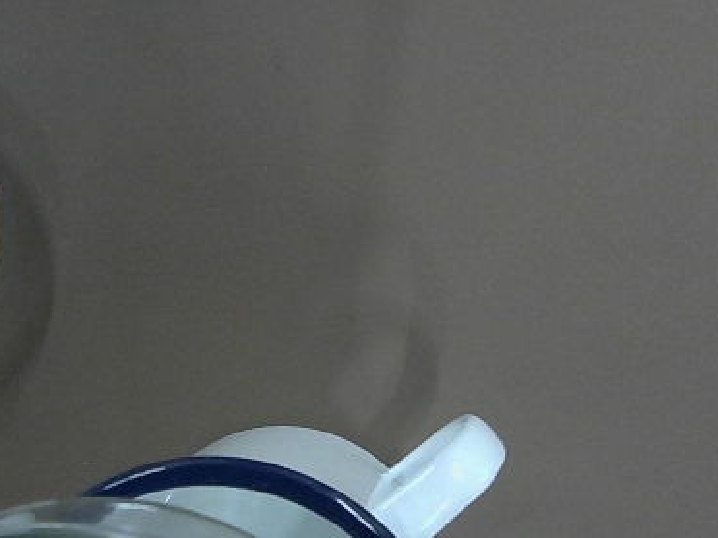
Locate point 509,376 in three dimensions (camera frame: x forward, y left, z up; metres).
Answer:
(0.283, -0.048, -0.034)

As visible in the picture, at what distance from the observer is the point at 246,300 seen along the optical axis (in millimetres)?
292

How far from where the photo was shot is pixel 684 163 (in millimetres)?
281

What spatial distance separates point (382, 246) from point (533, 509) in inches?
3.81

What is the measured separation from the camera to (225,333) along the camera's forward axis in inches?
11.51

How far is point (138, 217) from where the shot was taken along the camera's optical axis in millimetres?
297

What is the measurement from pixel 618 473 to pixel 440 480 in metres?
0.088

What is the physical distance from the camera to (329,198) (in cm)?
29.1

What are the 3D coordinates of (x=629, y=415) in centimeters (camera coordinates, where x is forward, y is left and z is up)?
(28.0, -8.5, -4.6)

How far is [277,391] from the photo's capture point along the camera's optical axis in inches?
11.42

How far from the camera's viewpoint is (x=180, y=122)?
0.297m

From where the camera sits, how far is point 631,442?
27.9 centimetres

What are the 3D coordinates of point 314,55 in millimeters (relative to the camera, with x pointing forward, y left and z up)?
(293, 14, 68)

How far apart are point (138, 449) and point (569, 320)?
14.6 centimetres

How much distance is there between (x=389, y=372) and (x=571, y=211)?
0.250ft

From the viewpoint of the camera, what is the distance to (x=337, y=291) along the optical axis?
0.950 ft

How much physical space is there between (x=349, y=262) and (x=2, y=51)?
13.4cm

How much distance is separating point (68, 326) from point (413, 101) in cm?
13.4
